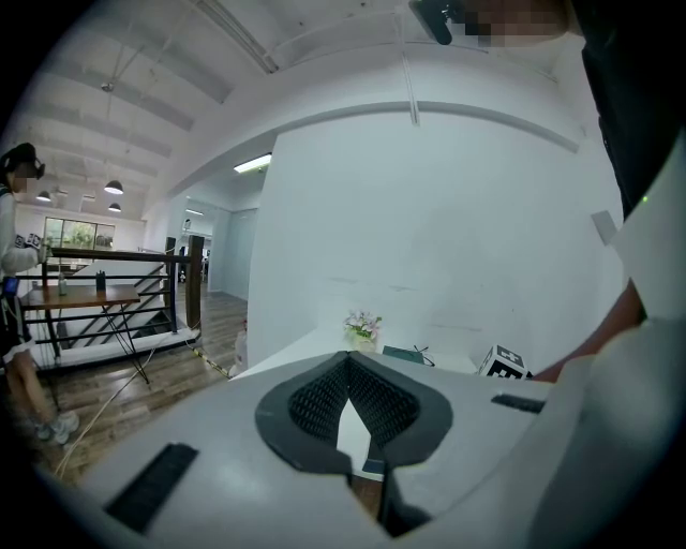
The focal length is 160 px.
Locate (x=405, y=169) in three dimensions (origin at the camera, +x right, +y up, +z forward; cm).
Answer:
(32.6, 54.7, 74.2)

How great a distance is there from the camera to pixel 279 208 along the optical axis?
39.23 inches

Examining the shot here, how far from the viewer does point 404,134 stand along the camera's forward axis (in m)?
0.74

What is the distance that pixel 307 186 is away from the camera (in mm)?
931

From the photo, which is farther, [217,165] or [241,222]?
[241,222]

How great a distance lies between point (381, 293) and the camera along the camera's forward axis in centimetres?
77.6

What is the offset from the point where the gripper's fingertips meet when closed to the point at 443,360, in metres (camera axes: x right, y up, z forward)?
(0.437, -0.342, 0.500)

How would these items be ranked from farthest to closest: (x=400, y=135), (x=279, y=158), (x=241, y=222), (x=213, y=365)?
(x=241, y=222), (x=213, y=365), (x=279, y=158), (x=400, y=135)

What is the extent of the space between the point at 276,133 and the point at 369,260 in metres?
1.35

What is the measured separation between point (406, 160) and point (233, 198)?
16.810ft

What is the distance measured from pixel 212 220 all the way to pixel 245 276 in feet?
7.88

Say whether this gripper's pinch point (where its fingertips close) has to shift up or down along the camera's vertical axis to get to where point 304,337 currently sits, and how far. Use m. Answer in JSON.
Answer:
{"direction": "down", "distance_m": 0.260}

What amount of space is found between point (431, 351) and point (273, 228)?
3.802 feet

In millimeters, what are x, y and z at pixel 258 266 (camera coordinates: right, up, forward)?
(-587, 46, 1040)

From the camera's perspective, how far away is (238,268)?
12.936ft

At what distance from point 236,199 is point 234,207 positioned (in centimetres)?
23.1

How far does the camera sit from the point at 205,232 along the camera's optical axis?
4.31 meters

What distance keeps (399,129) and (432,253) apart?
2.538 feet

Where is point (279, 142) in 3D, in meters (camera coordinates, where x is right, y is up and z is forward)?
(-0.523, 1.060, 1.045)

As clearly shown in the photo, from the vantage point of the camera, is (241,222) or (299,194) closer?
(299,194)

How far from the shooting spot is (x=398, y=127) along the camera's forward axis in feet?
2.46

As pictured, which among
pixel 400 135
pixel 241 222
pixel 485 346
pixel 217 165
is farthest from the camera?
pixel 241 222

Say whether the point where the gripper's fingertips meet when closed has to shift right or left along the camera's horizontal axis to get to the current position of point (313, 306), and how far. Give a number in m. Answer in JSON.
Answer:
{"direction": "left", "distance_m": 0.180}

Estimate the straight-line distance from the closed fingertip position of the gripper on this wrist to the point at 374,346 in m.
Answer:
0.64

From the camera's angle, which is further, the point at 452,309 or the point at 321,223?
the point at 321,223

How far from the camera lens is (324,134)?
2.985ft

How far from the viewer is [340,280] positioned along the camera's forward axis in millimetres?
845
